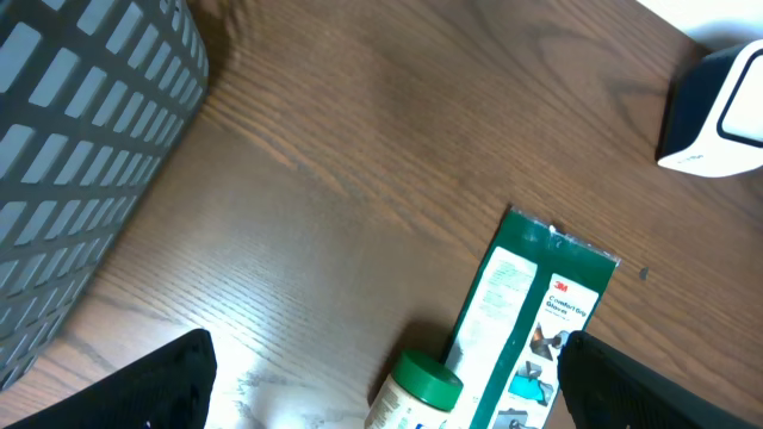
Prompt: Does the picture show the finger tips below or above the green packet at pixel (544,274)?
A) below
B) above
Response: A

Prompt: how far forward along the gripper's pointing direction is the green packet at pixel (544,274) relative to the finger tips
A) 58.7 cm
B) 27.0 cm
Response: B

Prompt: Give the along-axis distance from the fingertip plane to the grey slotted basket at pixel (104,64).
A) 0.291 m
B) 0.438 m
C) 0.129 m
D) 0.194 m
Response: C

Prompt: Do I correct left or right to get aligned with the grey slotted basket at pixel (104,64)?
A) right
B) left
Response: B

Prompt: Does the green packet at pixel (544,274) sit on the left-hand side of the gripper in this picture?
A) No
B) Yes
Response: A

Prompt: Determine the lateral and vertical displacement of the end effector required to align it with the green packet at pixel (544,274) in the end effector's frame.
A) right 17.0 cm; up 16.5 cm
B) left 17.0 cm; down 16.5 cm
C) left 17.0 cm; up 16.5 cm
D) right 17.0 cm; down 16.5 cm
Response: D

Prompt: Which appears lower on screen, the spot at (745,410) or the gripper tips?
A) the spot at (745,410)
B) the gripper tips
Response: A

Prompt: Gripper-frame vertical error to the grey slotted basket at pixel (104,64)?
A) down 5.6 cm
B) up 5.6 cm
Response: B

